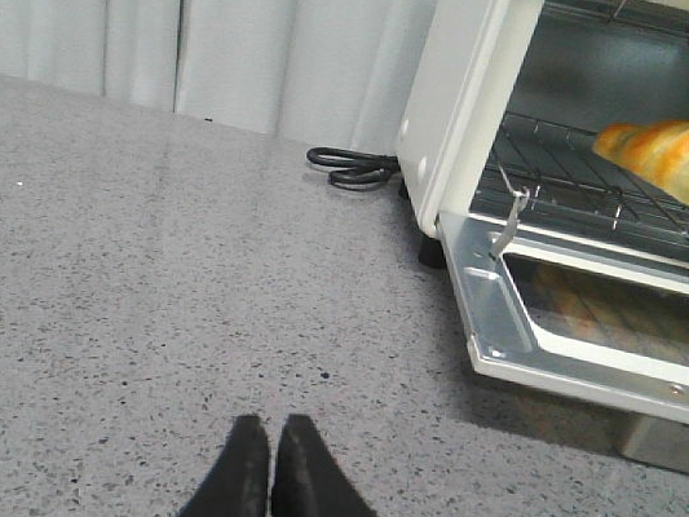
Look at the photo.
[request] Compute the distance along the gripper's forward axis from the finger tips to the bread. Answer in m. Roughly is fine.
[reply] The bread is 0.29 m ahead.
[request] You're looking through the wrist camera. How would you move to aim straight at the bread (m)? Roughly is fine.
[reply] 0.23 m right and 0.01 m up in the gripper's own frame.
